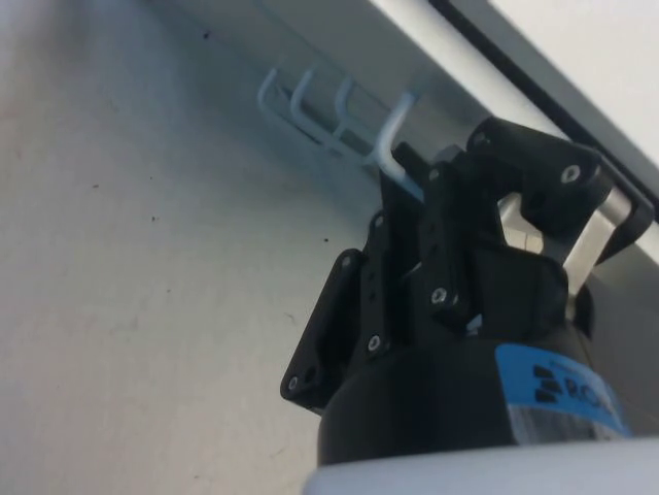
**Question:** camera to the spot at pixel (217, 294) distance pls
**Answer:** 51.7 centimetres

**Question:** How much distance separates the camera from the spot at pixel (152, 365)?
**Answer:** 51.4 centimetres

**Question:** Find the distance between the spot at pixel (320, 114) and the camera.
**Answer:** 49.4 centimetres

**Question:** Guess how far the spot at pixel (94, 112) is from the lens.
**Answer:** 45.0 centimetres

**Question:** What's the camera depth reading for the spot at pixel (178, 125)?
**Answer:** 47.2 centimetres

**Question:** Depth of the spot at pixel (155, 314) from the viewer?
**Answer:** 50.4 centimetres

**Question:** Work out how far the spot at pixel (221, 367) is from the spot at pixel (320, 114).
**Answer:** 22.7 centimetres

